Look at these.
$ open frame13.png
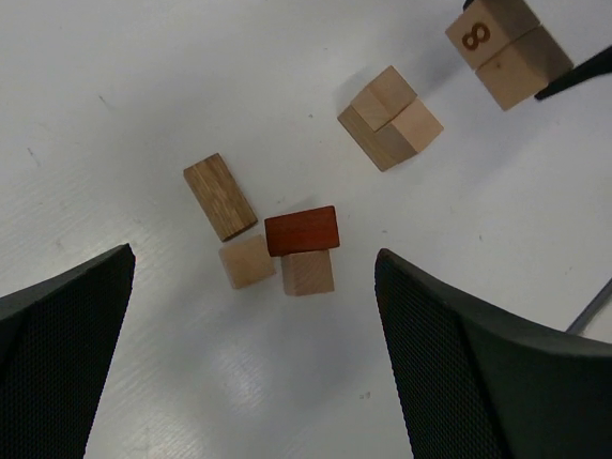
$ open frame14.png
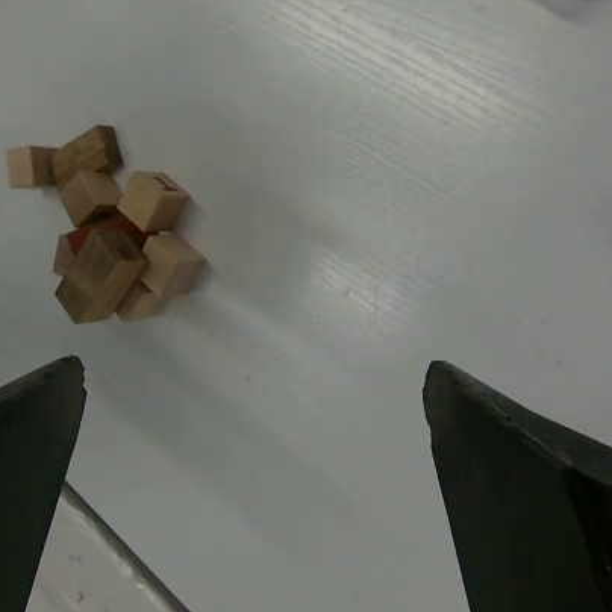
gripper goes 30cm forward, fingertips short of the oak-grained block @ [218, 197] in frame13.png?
No.
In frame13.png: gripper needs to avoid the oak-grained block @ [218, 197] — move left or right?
right
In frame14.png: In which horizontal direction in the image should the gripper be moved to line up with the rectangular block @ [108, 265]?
left
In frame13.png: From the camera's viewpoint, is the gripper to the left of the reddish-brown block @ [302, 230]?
Yes.
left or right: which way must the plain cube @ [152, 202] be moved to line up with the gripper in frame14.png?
right
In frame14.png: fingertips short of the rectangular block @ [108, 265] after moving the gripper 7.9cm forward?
Yes.
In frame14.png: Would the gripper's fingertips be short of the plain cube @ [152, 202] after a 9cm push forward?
Yes.
